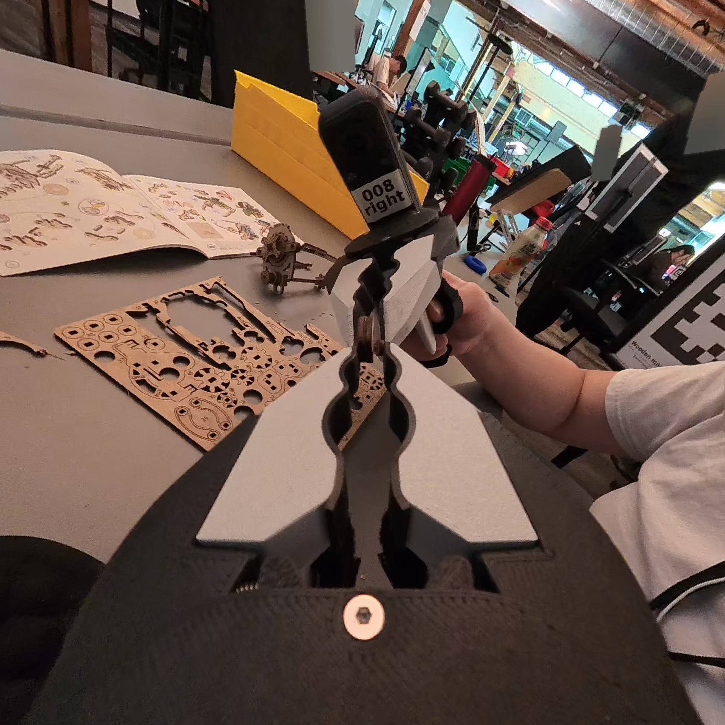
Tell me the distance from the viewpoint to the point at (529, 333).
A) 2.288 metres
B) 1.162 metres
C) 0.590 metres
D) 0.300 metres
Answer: A)
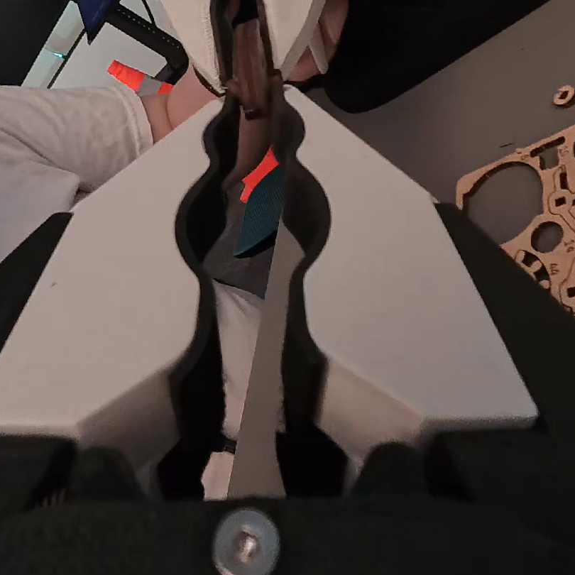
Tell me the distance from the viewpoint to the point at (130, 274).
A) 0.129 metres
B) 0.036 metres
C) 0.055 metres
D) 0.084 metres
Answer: D)
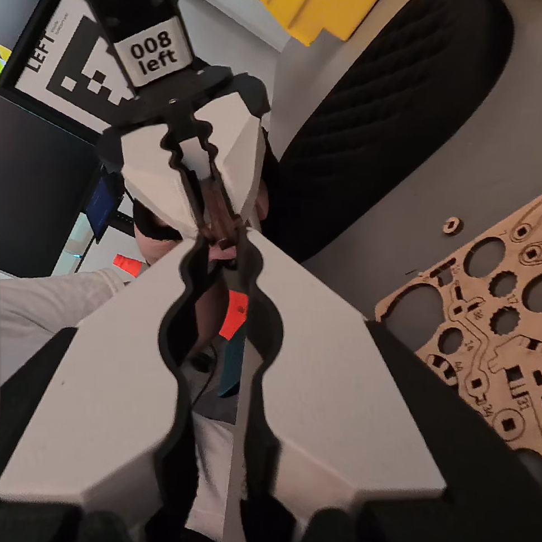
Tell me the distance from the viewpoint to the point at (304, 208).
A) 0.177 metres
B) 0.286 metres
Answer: B)
